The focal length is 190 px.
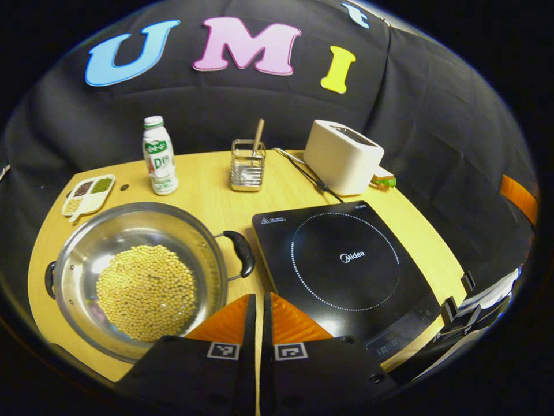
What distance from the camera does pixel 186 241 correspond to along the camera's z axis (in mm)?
257

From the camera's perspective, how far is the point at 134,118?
412 mm

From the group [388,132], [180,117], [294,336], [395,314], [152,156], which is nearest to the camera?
[294,336]

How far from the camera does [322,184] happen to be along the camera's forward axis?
1.498 feet

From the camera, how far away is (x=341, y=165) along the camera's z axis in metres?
0.421

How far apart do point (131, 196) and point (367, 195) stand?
64.2 centimetres

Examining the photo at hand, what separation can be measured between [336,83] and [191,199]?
74.6cm

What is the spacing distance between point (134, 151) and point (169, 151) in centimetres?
33.6

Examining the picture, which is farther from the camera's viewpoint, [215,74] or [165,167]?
[215,74]

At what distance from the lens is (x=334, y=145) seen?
42.3cm

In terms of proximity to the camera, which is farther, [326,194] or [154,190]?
[326,194]

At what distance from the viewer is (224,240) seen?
31.1cm

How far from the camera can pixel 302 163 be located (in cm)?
58.5

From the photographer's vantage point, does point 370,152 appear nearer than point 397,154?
Yes

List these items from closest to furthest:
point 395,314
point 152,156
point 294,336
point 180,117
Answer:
point 294,336 < point 395,314 < point 152,156 < point 180,117

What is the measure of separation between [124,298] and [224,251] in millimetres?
194

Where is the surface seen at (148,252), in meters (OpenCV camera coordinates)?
(-0.218, 0.086, 0.252)

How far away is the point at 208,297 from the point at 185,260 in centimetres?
8.2

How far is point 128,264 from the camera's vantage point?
22.2 centimetres

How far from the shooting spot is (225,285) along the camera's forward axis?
0.183m

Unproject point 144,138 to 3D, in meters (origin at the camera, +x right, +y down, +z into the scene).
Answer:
(-0.257, -0.158, 0.272)

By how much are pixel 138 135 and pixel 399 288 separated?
83.5 cm

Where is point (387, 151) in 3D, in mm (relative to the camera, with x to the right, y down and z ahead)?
(523, -300, 716)
